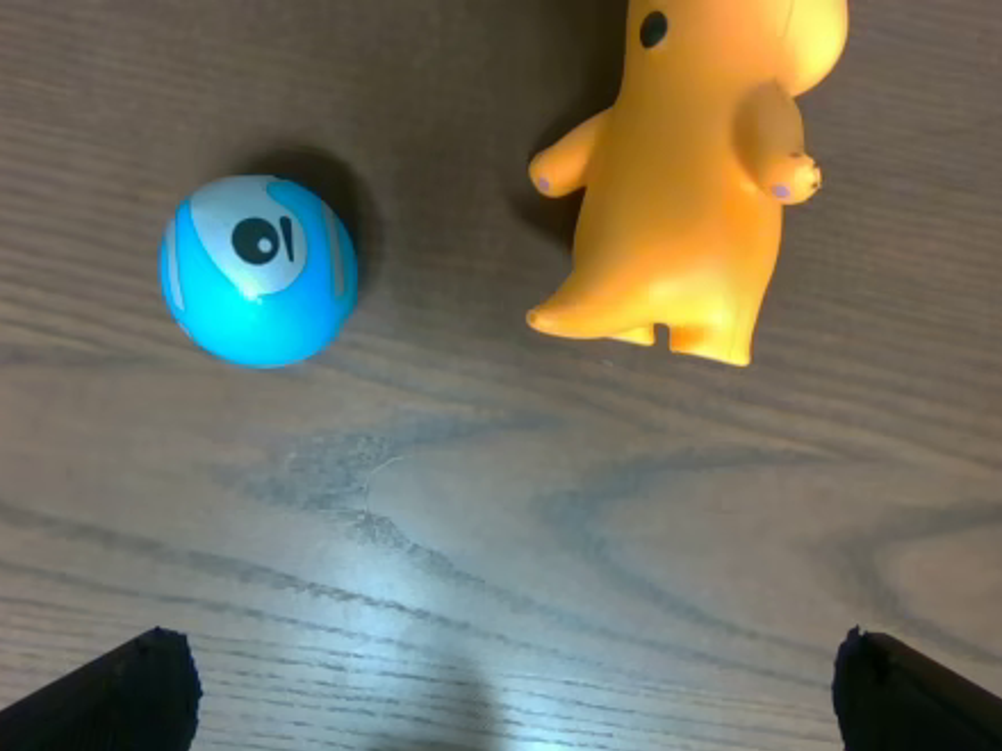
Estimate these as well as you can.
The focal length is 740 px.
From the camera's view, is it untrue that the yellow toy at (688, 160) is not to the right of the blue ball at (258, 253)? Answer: Yes
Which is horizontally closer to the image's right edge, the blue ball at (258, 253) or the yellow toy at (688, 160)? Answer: The yellow toy
